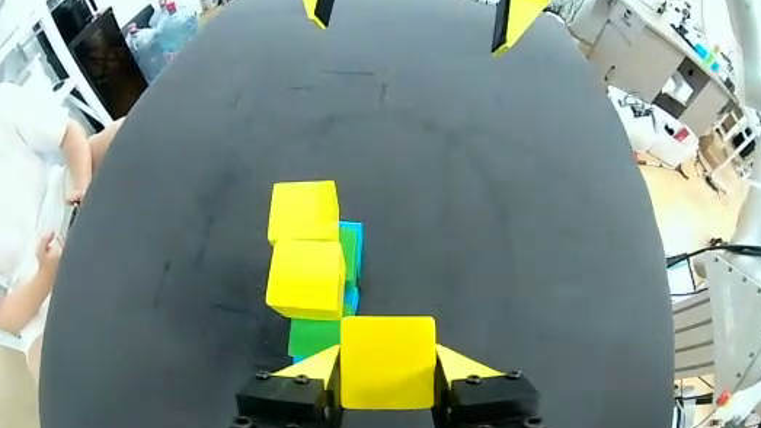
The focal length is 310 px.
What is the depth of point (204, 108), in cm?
28.3
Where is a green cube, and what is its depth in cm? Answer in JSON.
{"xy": [312, 337], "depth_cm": 14.0}
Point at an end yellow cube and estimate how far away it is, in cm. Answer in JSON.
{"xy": [303, 208], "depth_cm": 13.9}
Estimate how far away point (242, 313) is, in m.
0.199
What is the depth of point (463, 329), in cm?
20.5
